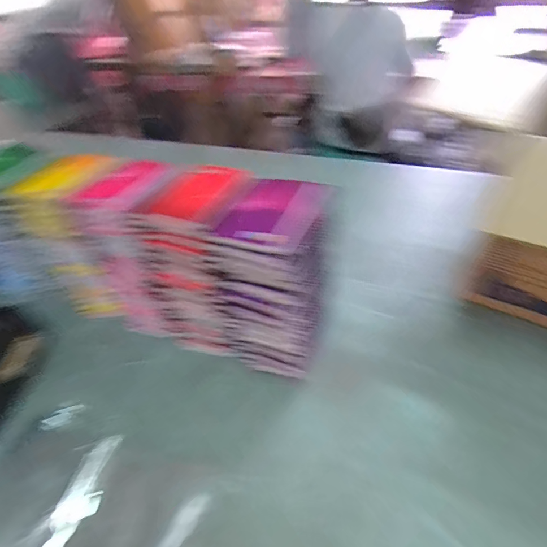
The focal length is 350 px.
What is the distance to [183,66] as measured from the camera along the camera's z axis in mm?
2247

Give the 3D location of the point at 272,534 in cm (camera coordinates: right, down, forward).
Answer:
(-0.2, 30.2, 40.5)

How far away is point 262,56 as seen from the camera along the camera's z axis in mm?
2192

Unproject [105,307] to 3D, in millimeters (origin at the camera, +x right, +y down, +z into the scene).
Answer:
(-328, 66, 684)

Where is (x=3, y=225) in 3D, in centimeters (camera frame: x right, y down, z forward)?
(-49.5, -8.8, 64.2)

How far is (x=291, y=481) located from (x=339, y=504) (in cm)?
6.1

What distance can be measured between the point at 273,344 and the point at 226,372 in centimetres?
13.5

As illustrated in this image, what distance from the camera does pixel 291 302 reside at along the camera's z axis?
0.420m

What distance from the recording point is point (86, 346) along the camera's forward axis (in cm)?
64.4

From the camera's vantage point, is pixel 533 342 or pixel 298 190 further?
pixel 533 342

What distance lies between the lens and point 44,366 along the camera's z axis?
601 mm

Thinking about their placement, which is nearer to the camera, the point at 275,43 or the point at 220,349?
the point at 220,349

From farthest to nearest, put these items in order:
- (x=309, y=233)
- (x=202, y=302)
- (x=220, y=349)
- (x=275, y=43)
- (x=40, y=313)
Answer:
1. (x=275, y=43)
2. (x=40, y=313)
3. (x=220, y=349)
4. (x=202, y=302)
5. (x=309, y=233)

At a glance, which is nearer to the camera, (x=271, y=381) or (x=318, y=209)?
(x=318, y=209)

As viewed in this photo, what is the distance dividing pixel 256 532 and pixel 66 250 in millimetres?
524

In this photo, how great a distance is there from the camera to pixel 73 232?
0.556 meters

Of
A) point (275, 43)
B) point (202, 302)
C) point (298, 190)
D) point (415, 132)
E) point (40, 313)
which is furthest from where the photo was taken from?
point (275, 43)

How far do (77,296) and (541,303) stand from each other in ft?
2.650

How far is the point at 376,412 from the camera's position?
0.493 m

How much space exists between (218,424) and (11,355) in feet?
1.243

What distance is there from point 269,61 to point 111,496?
2.434 metres

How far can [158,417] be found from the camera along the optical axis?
534 millimetres

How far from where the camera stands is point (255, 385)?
21.23 inches
